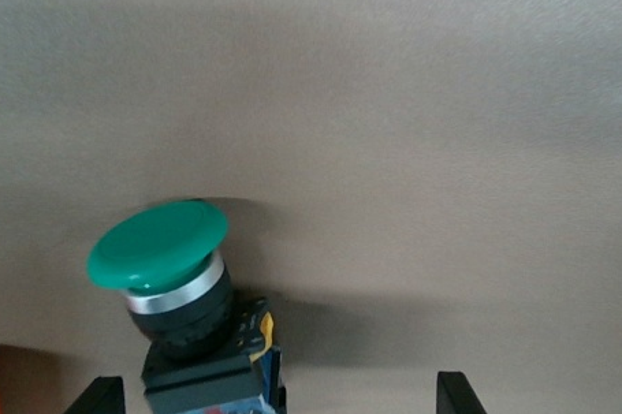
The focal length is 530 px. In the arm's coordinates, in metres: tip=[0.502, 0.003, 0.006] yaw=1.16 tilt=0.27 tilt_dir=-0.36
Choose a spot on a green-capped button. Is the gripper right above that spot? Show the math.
Green-capped button: pixel (183, 324)
Spot straight below the gripper: (284, 386)
Gap right in the picture: about -0.026 m
Gap up in the picture: about 0.030 m
Picture right, in the arm's axes = (cos(yaw), sin(yaw)) = (cos(1.16), sin(1.16)) = (0.399, 0.917)
Picture up, in the arm's axes = (-sin(yaw), cos(yaw)) = (-0.917, 0.399)
Move = gap right * picture right + gap up * picture up = -0.026 * (0.399, 0.917) + 0.030 * (-0.917, 0.399) = (-0.038, -0.012) m
Target = tip + move = (0.502, 0.003) + (-0.038, -0.012) = (0.464, -0.009) m
Distance to move = sqrt((-0.038)^2 + (-0.012)^2) = 0.040 m
Lined up (within 0.02 m)? 0.040 >= 0.02, so no
